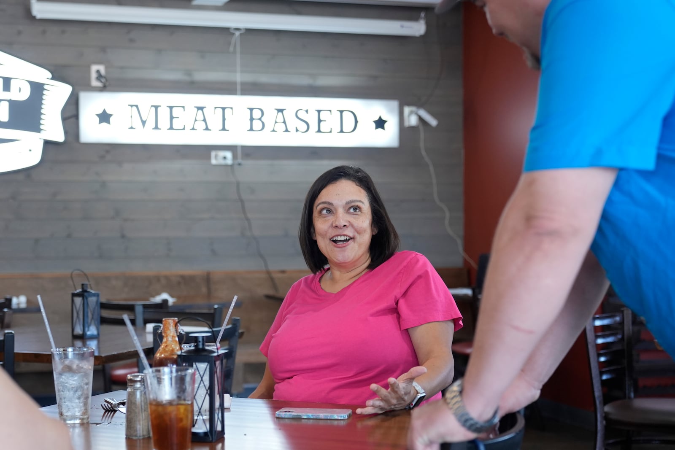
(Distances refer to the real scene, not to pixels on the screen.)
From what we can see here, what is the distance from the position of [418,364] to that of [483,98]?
405 cm

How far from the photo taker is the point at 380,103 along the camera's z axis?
568 cm

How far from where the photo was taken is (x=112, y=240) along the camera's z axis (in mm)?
5348

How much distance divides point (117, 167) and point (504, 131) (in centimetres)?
301

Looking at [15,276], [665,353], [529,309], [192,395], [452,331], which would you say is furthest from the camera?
[15,276]

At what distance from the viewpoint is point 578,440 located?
4.11 meters

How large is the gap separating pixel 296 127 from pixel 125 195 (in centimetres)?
145

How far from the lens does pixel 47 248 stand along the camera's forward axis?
17.2 feet

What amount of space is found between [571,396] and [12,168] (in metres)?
4.34

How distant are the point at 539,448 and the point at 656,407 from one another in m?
1.07

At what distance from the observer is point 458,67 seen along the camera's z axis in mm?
5867

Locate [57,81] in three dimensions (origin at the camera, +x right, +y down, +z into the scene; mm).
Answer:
(-2138, -1099, 5215)

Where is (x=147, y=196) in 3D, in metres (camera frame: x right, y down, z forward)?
(-1.50, -0.22, 5.39)

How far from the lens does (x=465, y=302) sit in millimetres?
5551

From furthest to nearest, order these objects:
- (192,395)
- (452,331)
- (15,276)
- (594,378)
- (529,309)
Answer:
(15,276) → (594,378) → (452,331) → (192,395) → (529,309)

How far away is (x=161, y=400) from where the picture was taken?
116cm

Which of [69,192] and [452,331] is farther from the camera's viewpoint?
[69,192]

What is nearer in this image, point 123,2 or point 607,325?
point 607,325

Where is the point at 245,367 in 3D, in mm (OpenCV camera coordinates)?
(-726, 1128, 5402)

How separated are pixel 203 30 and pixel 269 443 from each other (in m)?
4.74

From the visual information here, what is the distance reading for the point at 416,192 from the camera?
5.77 metres

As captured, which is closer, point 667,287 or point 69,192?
point 667,287

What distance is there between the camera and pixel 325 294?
2.12 m
